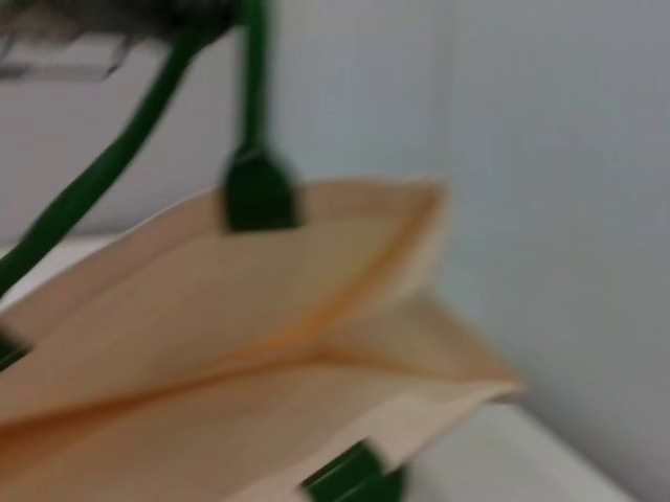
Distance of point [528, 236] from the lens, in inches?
It's about 23 in away.
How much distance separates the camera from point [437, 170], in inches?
Looks like 26 in.
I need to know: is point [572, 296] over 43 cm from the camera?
yes
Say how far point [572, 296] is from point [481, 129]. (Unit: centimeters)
roughly 18 cm
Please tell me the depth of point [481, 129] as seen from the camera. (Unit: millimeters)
603 mm.
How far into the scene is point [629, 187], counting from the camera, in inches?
Looks like 19 in.
